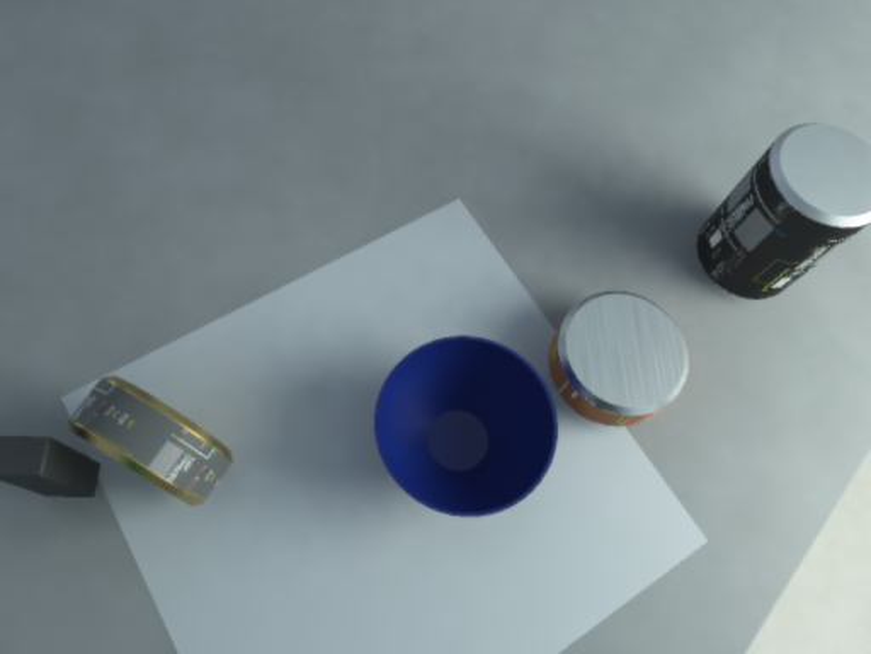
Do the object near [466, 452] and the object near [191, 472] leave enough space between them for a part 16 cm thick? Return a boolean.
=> False
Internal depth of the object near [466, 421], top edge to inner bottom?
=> Roughly 5 cm.
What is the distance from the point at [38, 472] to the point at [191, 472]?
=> Roughly 7 cm.
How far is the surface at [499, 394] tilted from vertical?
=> Roughly 38°.
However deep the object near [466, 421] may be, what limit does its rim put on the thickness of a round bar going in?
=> Roughly 10 cm.
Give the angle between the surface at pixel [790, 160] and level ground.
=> Roughly 1°.
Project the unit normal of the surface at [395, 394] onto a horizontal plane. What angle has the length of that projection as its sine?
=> Roughly 61°.
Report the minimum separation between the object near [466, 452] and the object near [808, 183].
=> Roughly 17 cm.
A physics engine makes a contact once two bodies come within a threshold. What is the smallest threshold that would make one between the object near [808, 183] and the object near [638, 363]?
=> Roughly 6 cm.
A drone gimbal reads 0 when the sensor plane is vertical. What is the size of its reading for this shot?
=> Roughly 67°.
